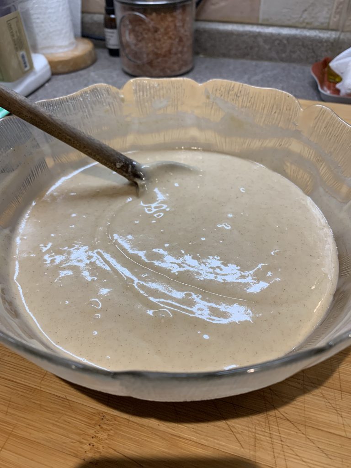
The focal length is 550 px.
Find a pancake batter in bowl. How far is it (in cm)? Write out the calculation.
Pixel: (174, 265)
Edges: (15, 269), (335, 262)
Apparent size = √((335 − 15)² + (269 − 262)²) = 320 px
Actual size ≈ 21.0 cm
Distance from the camera = focal length × actual size ÷ apparent size = 550 × 21.0 ÷ 320 = 36.1 cm
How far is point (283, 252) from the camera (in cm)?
36.7
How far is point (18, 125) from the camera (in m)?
0.395
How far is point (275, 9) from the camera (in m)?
0.526
